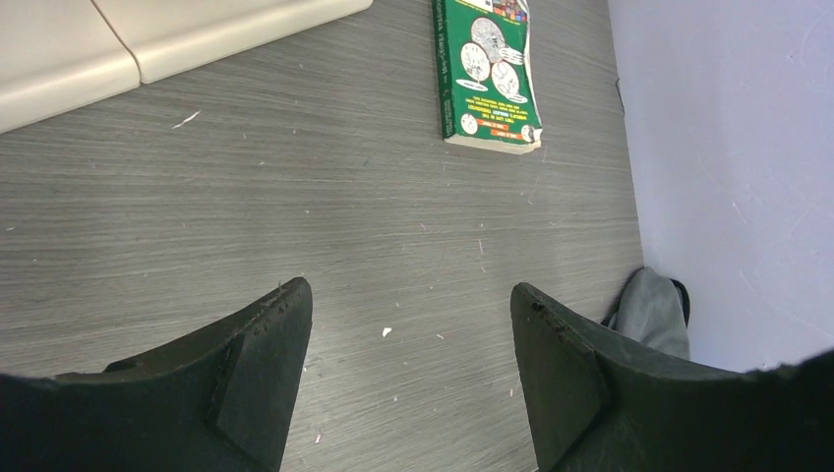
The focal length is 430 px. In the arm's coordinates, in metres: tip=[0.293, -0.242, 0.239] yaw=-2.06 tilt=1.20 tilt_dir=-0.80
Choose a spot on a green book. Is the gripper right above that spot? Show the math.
Green book: at (491, 118)
Where the gripper would land: (236, 312)
Gap right in the image ≈ 0.246 m
Gap up in the image ≈ 0.221 m
Image right, in the arm's axes = (cos(yaw), sin(yaw)) = (cos(-2.06), sin(-2.06)) = (-0.470, -0.883)
Image up, in the arm's axes = (-sin(yaw), cos(yaw)) = (0.883, -0.470)
Move = gap right × image right + gap up × image up = 0.246 × (-0.470, -0.883) + 0.221 × (0.883, -0.470) = (0.080, -0.321) m
Target = tip + move = (0.293, -0.242) + (0.080, -0.321) = (0.373, -0.563) m
Distance to move = √(0.080² + (-0.321)²) = 0.331 m
Lined up (within 0.02 m)? 0.331 ≥ 0.02, so no
